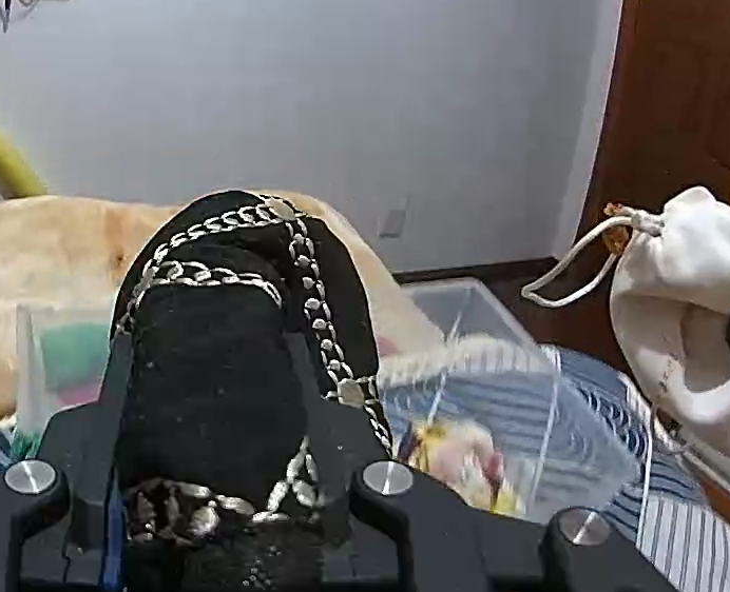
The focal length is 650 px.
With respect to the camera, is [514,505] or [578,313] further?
[578,313]

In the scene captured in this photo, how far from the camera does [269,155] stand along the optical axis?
5.726 ft

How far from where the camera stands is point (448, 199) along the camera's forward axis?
2.18 metres

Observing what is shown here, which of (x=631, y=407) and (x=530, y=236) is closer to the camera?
(x=631, y=407)

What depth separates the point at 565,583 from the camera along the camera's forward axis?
0.236ft

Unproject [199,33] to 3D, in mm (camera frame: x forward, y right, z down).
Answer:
(1478, -397, -653)

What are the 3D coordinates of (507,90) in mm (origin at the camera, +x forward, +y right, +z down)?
(2102, 508, -675)

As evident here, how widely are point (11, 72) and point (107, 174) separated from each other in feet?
1.20

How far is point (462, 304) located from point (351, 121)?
153.5 centimetres

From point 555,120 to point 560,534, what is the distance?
2413 mm

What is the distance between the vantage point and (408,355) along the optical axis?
0.42 m

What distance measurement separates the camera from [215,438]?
0.305 feet

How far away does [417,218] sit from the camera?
2141 millimetres

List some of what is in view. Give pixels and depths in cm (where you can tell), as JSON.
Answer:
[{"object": "beige blanket", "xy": [0, 270], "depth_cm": 64.1}, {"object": "clear plastic storage box", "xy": [517, 342]}]

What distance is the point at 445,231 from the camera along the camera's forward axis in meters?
2.24

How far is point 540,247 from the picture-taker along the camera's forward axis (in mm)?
2574

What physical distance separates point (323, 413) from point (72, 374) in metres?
0.24

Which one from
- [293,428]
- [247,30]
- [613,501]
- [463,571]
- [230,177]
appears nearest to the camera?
[463,571]
